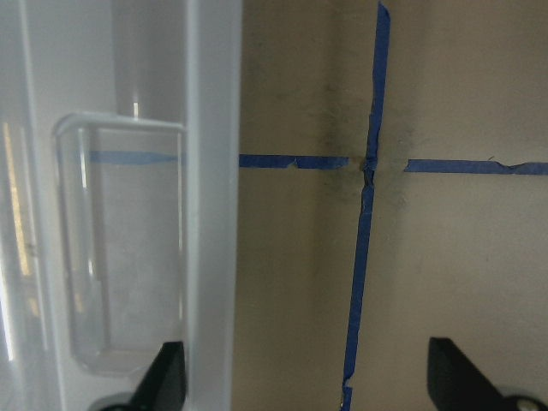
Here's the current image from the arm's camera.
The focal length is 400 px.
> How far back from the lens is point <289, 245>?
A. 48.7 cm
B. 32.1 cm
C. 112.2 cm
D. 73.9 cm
B
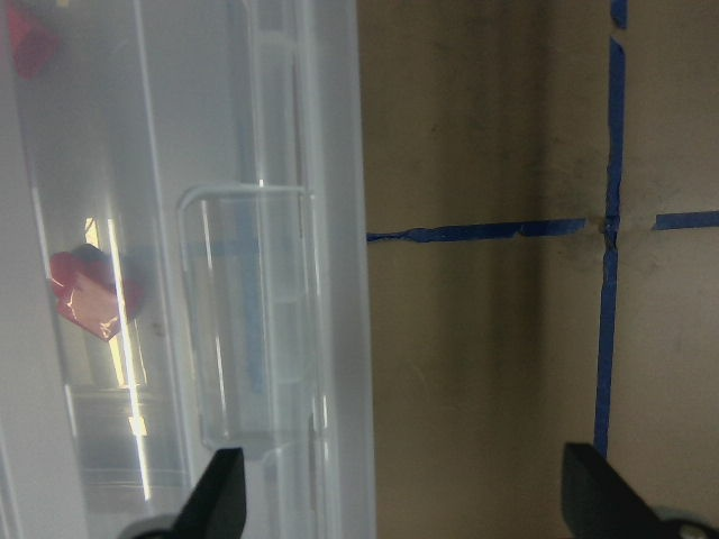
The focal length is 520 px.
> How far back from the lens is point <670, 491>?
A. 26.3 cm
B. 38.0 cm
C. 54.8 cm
B
